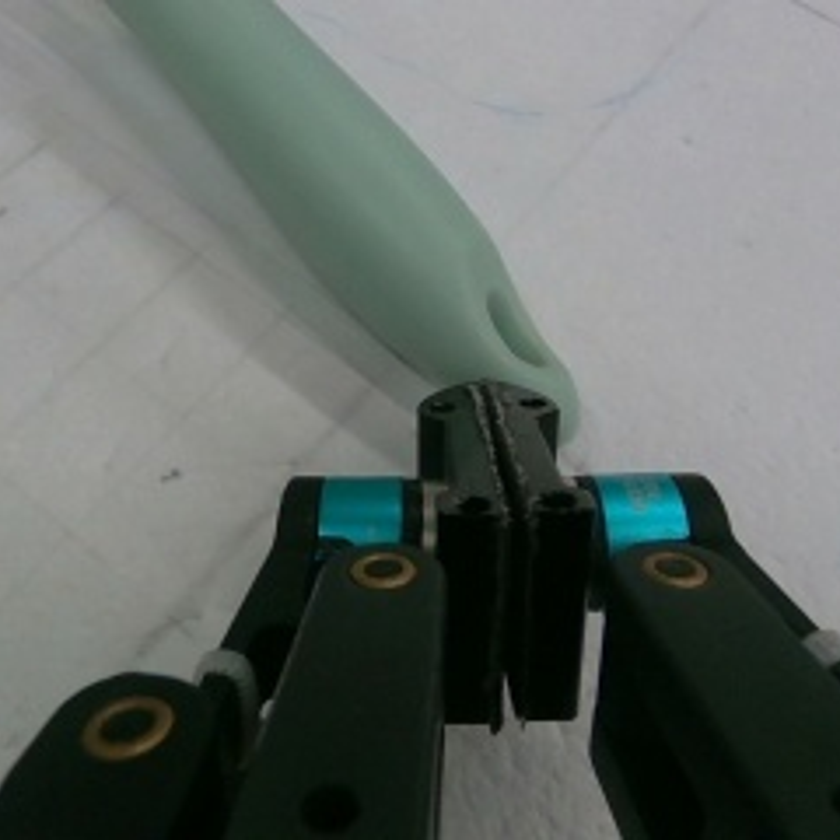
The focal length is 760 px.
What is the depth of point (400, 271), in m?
0.12
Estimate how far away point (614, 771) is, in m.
0.06
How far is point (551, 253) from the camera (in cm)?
13.8
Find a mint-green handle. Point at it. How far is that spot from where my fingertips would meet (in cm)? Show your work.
Where the fingertips would meet: at (462, 463), depth ≈ 11.2 cm
Mint-green handle: at (379, 225), depth ≈ 11.9 cm
Ahead = object depth − fingertip depth = 11.9 − 11.2 = 0.7 cm
Right of the fingertips ≈ -1.2 cm
Down from the fingertips ≈ -3.7 cm
Total distance = √(ahead² + right² + down²) = √(0.7² + (-1.2)² + (-3.7)²) = 4.0 cm
